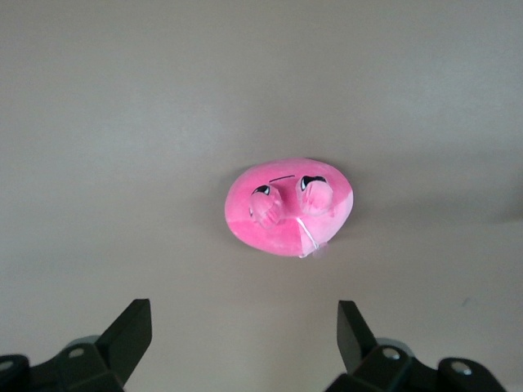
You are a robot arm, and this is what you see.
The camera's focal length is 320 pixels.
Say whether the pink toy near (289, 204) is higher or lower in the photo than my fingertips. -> Higher
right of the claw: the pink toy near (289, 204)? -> Yes
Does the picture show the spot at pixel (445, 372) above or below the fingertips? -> Below
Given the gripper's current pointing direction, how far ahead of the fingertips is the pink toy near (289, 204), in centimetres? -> 24.5 cm
